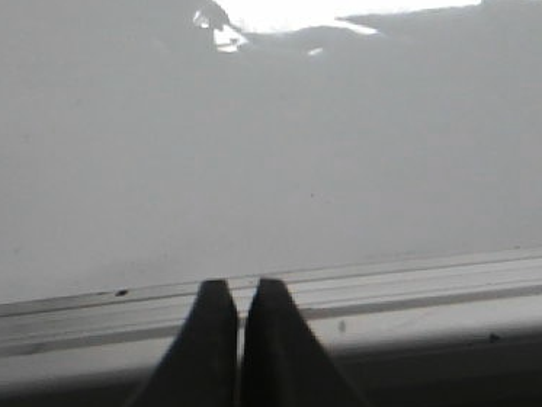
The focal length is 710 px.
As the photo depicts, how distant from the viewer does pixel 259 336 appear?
0.097 meters

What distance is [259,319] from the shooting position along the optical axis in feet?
0.329

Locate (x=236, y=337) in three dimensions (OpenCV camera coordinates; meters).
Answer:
(-0.005, 0.017, 0.095)

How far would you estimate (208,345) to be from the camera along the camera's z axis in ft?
0.300

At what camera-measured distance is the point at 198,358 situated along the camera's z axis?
8.8 centimetres

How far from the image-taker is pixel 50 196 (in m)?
0.186

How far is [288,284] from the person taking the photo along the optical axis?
0.178 m

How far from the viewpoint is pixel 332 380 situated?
8.7 centimetres

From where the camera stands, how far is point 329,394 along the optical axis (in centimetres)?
8.3

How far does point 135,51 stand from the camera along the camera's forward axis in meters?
0.195
